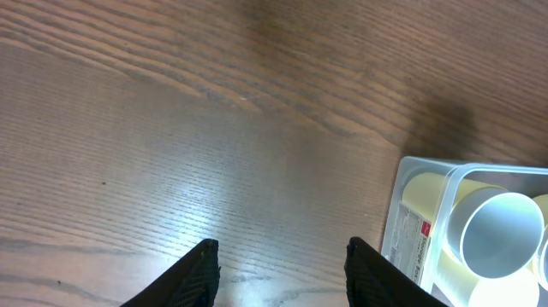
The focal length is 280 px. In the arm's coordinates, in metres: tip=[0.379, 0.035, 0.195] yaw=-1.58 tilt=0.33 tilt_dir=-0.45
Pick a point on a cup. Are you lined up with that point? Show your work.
Cup: pixel (501, 234)
Going straight down, the gripper lands at: (247, 155)
Error right in the image ≈ 0.214 m
Error up in the image ≈ -0.057 m
Image right, in the arm's axes = (cos(yaw), sin(yaw)) = (cos(-1.58), sin(-1.58)) = (-0.009, -1.000)
Image up, in the arm's axes = (-sin(yaw), cos(yaw)) = (1.000, -0.009)
Move = error right × image right + error up × image up = 0.214 × (-0.009, -1.000) + (-0.057) × (1.000, -0.009) = (-0.059, -0.213) m
Target = tip + move = (0.379, 0.035) + (-0.059, -0.213) = (0.320, -0.178) m
Length of the move = √((-0.059)² + (-0.213)²) = 0.221 m
Lined up (within 0.02 m)? 0.221 ≥ 0.02, so no
